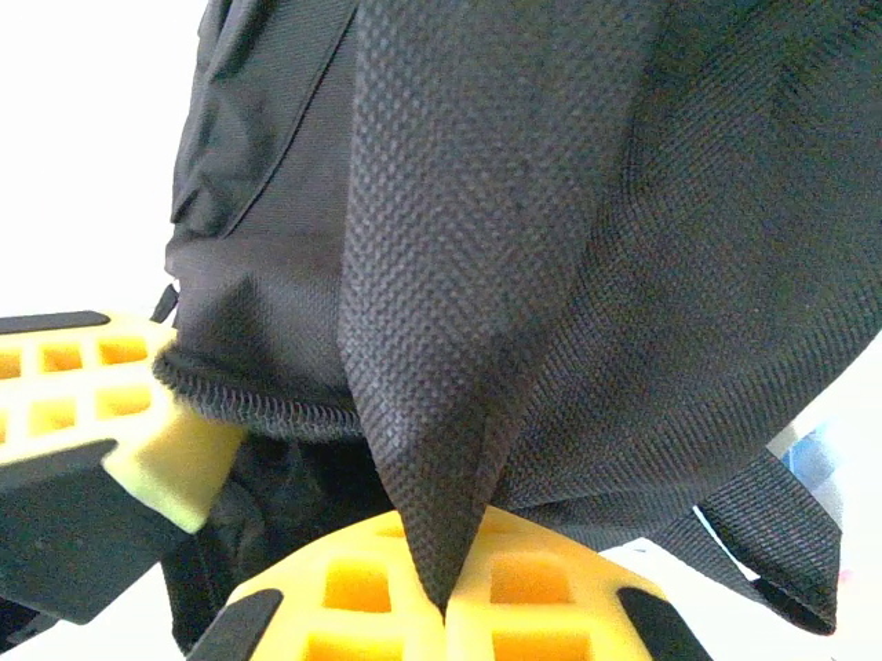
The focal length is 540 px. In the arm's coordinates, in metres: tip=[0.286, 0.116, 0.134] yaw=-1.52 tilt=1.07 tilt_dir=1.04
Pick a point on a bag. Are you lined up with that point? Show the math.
Bag: pixel (528, 258)
Spot straight below the gripper: (554, 505)
Gap right in the picture ≈ 0.035 m, ignoring height (the point only appears left of the landing spot because of the viewpoint)
Gap up in the picture ≈ 0.041 m
Picture right, in the arm's axes = (cos(yaw), sin(yaw)) = (cos(-1.52), sin(-1.52)) = (0.051, -0.999)
Picture up, in the arm's axes = (-sin(yaw), cos(yaw)) = (0.999, 0.051)
Move = gap right × picture right + gap up × picture up = 0.035 × (0.051, -0.999) + 0.041 × (0.999, 0.051) = (0.043, -0.033) m
New position = tip + move = (0.286, 0.116) + (0.043, -0.033) = (0.329, 0.083) m
Distance to move = √(0.043² + (-0.033)²) = 0.054 m
Lined up (within 0.02 m)? 0.054 ≥ 0.02, so no
